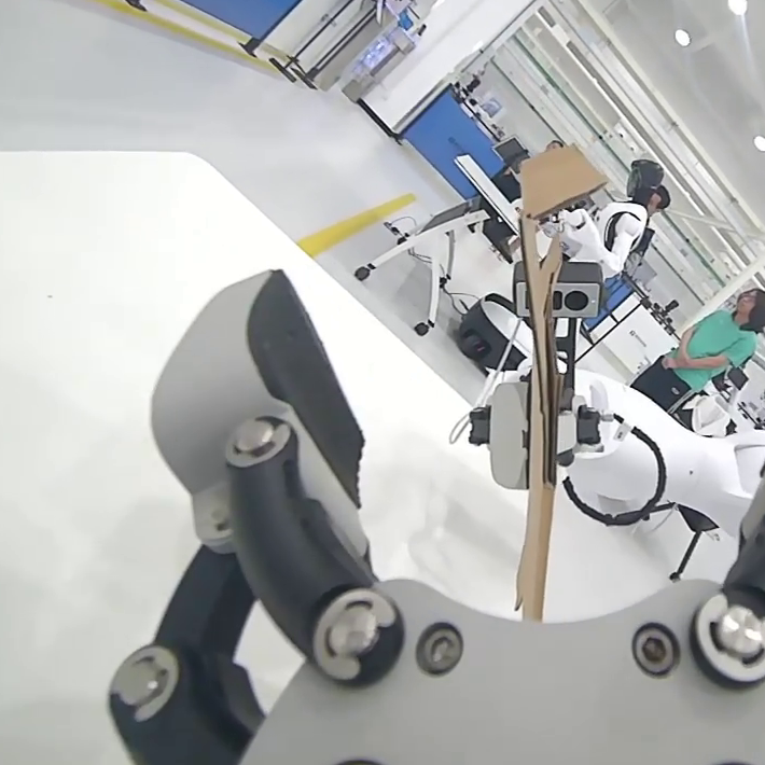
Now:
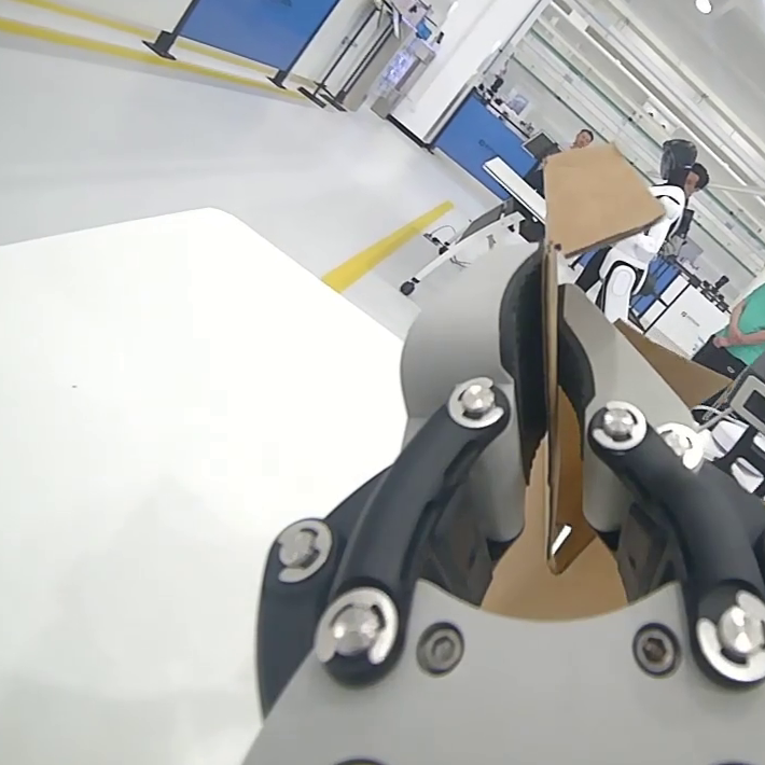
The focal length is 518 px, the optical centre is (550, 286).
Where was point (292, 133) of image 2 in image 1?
[258, 102]
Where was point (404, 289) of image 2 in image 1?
[359, 274]
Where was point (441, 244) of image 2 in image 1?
[400, 234]
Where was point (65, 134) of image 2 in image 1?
[20, 68]
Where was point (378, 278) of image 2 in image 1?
[335, 258]
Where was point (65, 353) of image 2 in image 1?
[42, 265]
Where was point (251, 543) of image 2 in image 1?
hidden
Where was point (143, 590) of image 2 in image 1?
[111, 498]
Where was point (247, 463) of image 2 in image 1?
hidden
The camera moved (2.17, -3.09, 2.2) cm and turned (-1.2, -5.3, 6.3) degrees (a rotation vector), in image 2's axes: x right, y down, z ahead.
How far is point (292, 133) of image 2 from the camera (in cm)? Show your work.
In image 1: (258, 102)
Lens distortion: too large to triangulate
Estimated depth ≈ 330.8 cm
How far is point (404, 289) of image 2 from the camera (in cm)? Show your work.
In image 1: (359, 274)
Lens distortion: small
Corrected for the turn = (359, 274) rotated by (1.2, 5.3, -6.3) degrees = (411, 282)
Parallax in x = 411 - 404 = 7 px, too small to triangulate
Estimated depth ≈ 244.9 cm
